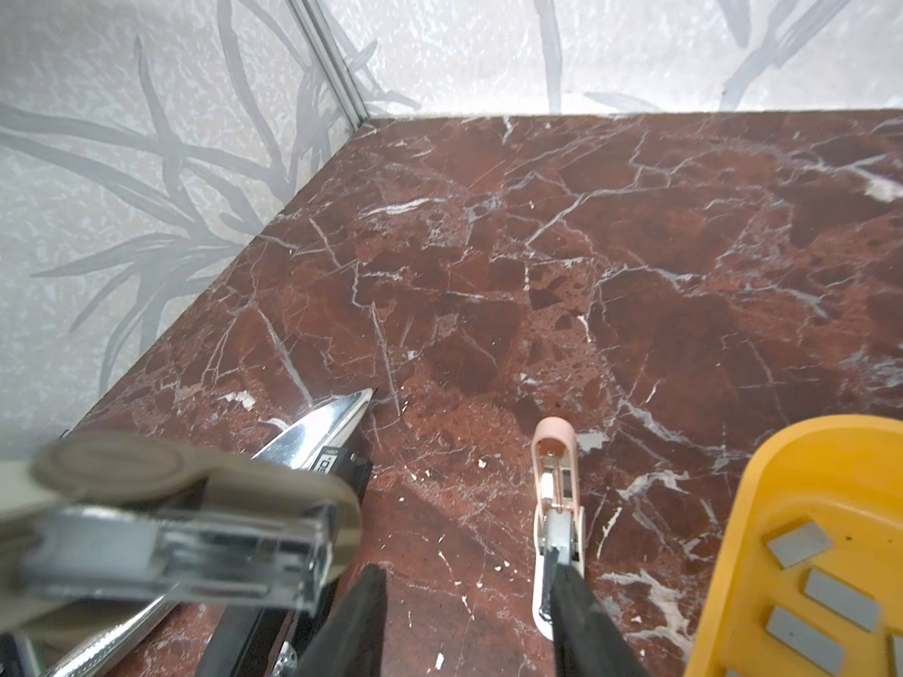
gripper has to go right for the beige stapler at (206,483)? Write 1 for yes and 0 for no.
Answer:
0
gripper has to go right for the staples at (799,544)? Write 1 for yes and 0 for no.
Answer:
1
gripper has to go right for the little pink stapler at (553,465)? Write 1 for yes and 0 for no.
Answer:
1
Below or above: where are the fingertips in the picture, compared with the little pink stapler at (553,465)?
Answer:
below
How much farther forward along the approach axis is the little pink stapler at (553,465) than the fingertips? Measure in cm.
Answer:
10.6 centimeters
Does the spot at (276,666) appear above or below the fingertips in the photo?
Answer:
below
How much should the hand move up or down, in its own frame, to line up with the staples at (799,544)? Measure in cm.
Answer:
down: 8.4 centimeters
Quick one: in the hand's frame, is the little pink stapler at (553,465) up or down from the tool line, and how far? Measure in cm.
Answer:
down: 6.0 centimeters
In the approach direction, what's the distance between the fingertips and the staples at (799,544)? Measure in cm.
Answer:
7.7 centimeters
